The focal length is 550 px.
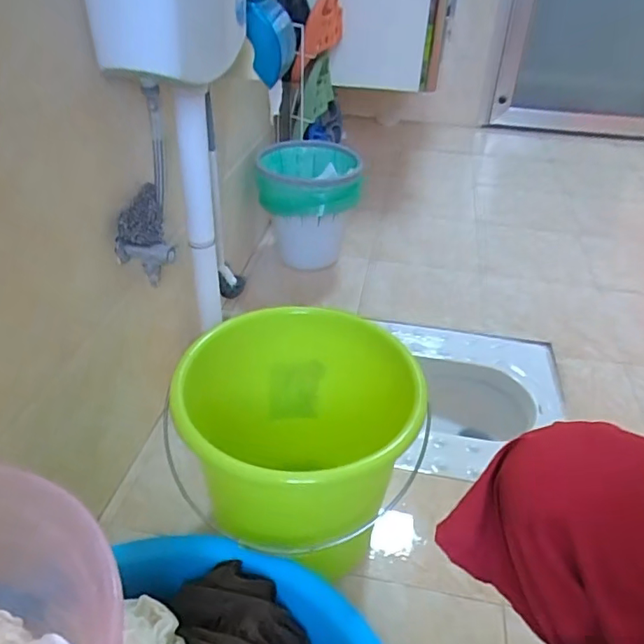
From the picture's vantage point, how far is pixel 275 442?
3.014 ft

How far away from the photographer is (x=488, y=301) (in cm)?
133.6

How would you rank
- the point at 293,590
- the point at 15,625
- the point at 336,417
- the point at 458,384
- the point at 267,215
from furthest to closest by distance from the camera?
1. the point at 267,215
2. the point at 458,384
3. the point at 336,417
4. the point at 293,590
5. the point at 15,625

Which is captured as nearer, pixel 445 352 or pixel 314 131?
pixel 445 352

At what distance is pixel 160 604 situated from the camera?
573 mm

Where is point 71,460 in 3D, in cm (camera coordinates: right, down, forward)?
(-34.5, 19.0, 75.0)

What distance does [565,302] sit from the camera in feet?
4.393

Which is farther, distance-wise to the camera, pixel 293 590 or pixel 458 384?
pixel 458 384

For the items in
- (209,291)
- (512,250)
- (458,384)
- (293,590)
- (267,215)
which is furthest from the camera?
(512,250)

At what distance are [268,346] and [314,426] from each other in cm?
19.4

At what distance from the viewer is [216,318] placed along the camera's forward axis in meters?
1.116

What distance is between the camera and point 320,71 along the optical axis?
4.690 ft

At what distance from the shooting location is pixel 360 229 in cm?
150.4

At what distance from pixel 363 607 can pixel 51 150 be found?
0.750m

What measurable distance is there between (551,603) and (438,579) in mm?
375

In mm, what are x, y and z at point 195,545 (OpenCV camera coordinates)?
(-148, 262, 640)

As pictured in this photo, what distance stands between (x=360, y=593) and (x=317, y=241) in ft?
3.008

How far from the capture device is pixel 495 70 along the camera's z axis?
240.8 cm

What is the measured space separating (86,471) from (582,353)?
1.025m

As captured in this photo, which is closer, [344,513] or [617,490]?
[617,490]

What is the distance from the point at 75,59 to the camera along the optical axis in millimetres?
665

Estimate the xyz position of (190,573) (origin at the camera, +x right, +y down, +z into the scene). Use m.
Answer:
(-0.151, 0.289, 0.627)

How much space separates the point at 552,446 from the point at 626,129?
7.491ft
